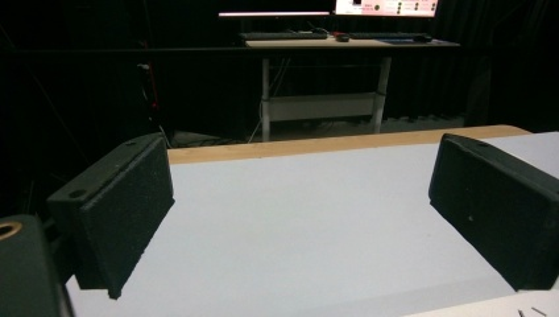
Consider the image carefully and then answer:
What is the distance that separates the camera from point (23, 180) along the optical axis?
1158 millimetres

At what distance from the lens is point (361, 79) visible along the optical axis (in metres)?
2.280

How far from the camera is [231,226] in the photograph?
1.040ft

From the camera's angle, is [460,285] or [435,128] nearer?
[460,285]

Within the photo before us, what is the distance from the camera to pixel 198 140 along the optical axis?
2220mm

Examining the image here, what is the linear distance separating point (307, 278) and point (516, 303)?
5.99 inches

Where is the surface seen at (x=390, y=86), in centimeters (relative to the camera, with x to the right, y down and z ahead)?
(92.6, -60.2, 237.9)

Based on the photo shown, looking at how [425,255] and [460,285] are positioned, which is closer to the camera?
[460,285]

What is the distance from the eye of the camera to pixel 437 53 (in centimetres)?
124.5

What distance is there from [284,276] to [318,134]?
2.089m

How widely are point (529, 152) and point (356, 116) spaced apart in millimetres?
2116

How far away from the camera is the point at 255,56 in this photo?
111.5cm

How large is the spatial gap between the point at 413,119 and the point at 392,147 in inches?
89.54

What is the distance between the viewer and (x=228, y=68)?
1.906 m

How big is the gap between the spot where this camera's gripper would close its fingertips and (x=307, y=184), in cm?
28.8

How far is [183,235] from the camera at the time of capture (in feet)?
0.995

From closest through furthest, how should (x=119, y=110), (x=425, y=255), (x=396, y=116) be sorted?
(x=425, y=255) → (x=119, y=110) → (x=396, y=116)

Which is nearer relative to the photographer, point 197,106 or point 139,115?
point 139,115

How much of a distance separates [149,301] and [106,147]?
55.73 inches

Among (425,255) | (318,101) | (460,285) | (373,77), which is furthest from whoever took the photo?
(373,77)

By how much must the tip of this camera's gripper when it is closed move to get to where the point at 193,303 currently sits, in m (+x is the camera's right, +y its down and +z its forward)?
(-0.081, 0.116, 0.121)

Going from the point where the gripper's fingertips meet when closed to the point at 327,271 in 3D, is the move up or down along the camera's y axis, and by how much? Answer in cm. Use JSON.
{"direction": "down", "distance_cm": 10.1}

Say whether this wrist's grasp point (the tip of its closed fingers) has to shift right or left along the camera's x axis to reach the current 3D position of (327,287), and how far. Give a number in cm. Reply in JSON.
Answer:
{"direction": "right", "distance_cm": 3.2}

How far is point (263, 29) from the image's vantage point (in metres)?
1.761

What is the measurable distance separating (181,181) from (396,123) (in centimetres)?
242.0

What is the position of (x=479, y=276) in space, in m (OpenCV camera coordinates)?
(0.180, 0.106, 0.257)

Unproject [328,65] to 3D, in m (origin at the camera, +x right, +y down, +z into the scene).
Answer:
(0.378, -0.717, 2.198)
